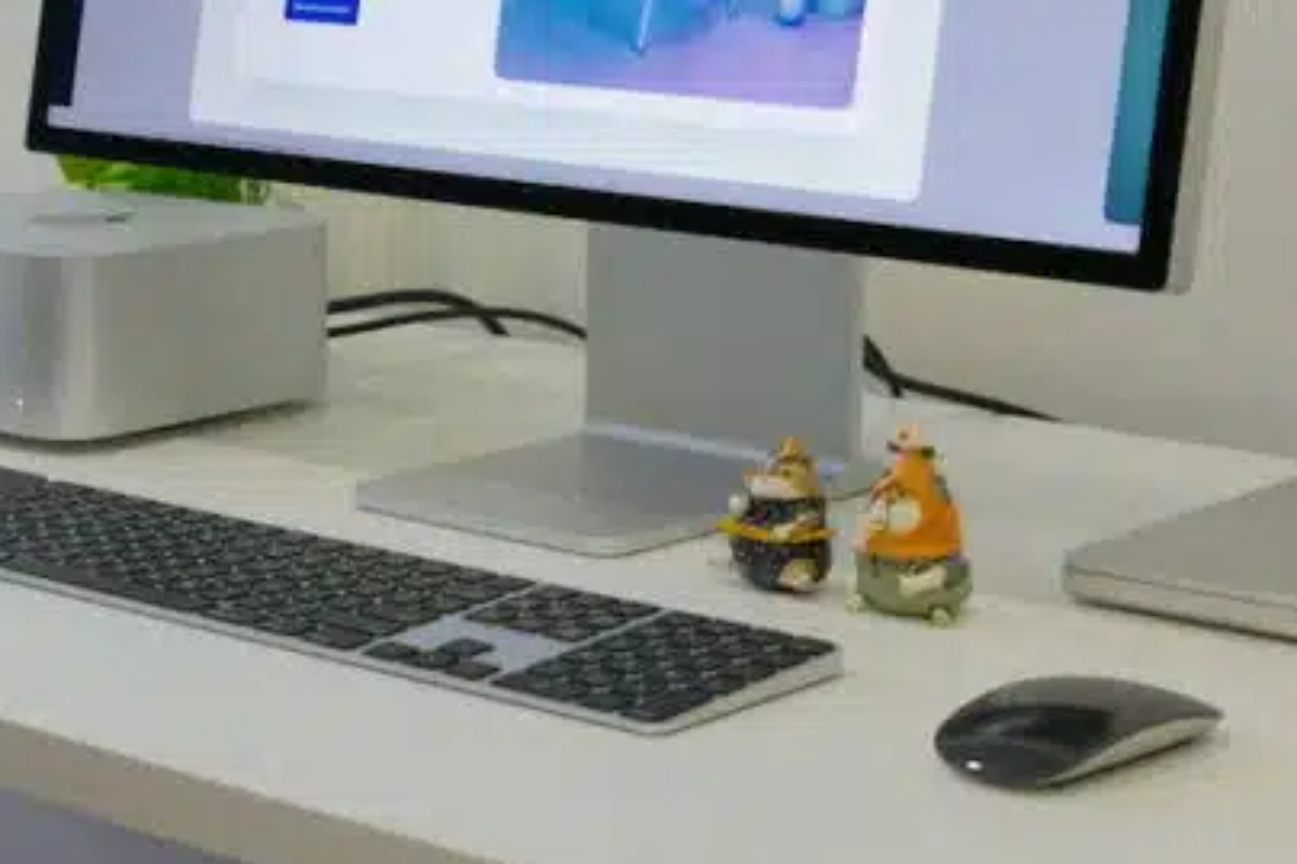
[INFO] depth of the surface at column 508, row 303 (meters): 2.56
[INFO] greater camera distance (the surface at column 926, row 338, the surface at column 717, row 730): surface at column 926, row 338
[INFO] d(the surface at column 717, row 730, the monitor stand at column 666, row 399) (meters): 0.37
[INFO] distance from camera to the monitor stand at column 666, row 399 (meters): 2.12
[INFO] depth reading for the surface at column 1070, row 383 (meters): 2.32
